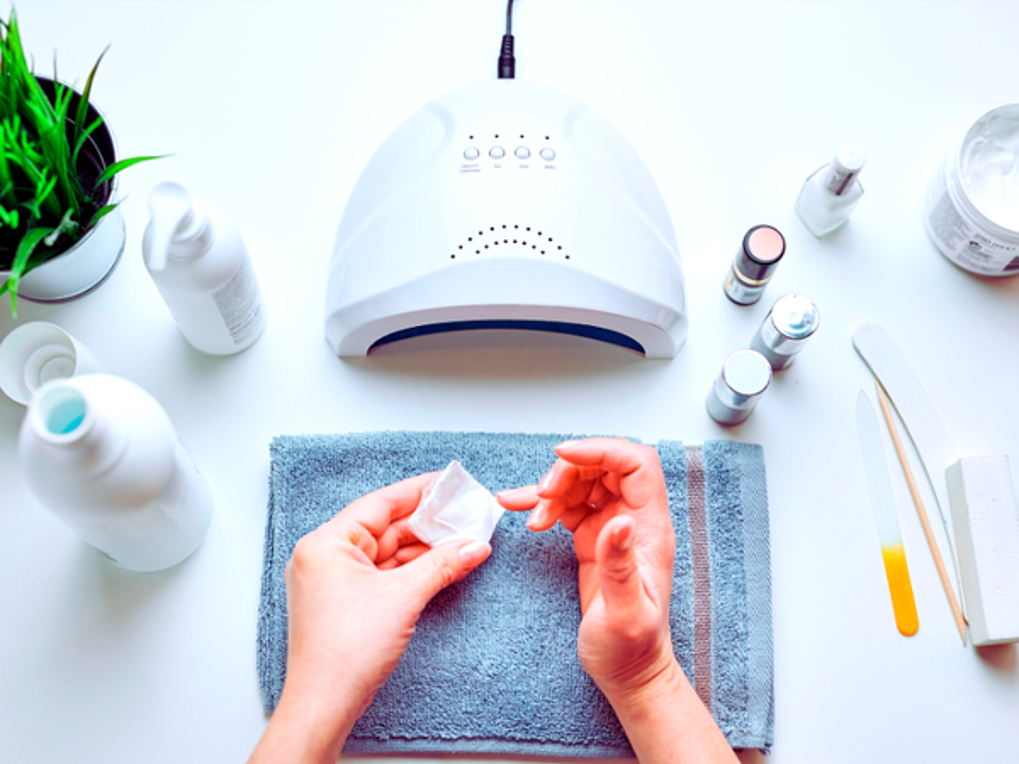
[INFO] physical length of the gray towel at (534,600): 295 millimetres
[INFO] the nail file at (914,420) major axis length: 184 millimetres
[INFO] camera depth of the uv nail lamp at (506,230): 564 millimetres
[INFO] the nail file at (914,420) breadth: 21 millimetres
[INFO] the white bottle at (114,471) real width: 70 millimetres
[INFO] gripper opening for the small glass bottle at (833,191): 34 millimetres
